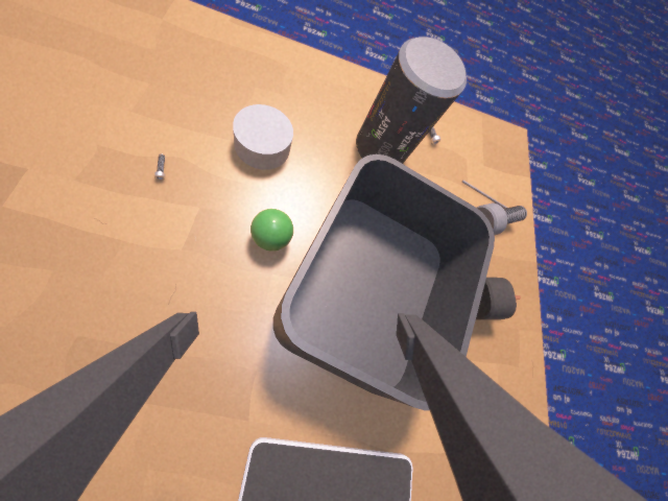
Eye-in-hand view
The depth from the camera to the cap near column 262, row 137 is 303 mm.
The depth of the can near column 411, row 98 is 263 mm.
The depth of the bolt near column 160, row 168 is 288 mm.
